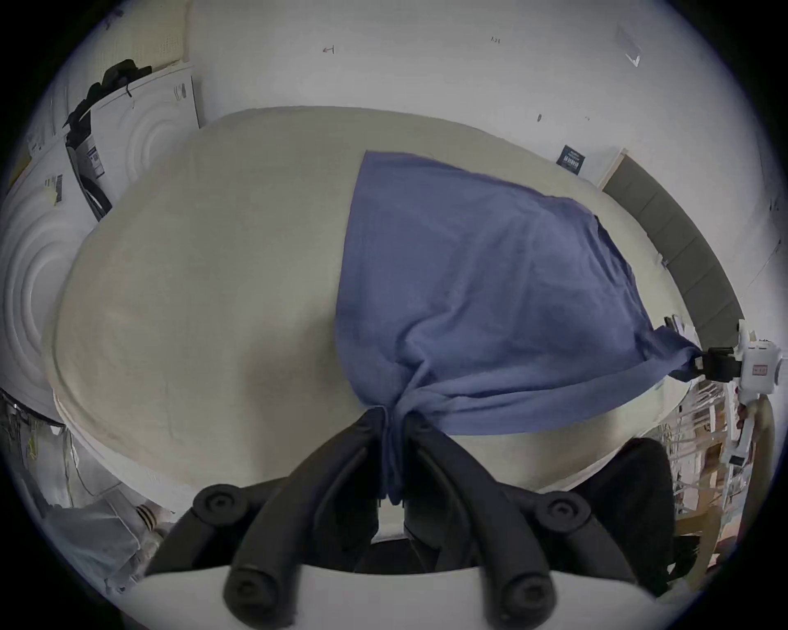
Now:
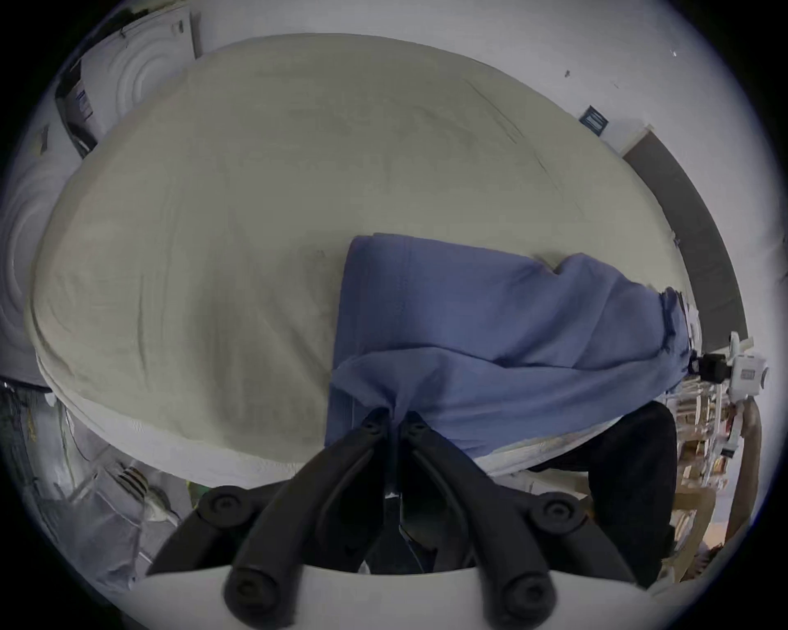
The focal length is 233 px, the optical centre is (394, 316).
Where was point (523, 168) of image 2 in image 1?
[476, 256]
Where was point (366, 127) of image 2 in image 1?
[333, 245]
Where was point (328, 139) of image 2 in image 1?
[303, 261]
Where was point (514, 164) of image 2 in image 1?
[466, 255]
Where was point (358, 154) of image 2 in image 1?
[326, 276]
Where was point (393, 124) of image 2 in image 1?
[356, 238]
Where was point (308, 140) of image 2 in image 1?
[287, 263]
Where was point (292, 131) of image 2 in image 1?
[275, 252]
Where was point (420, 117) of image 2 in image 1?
[381, 224]
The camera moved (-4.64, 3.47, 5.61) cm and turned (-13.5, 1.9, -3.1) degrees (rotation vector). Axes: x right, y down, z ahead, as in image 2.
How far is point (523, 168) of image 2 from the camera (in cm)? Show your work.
Match in image 1: (476, 256)
Lens distortion: too large to triangulate
Estimated depth ≈ 20.8 cm
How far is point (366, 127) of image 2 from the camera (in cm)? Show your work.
Match in image 1: (333, 245)
Lens distortion: too large to triangulate
Estimated depth ≈ 17.2 cm
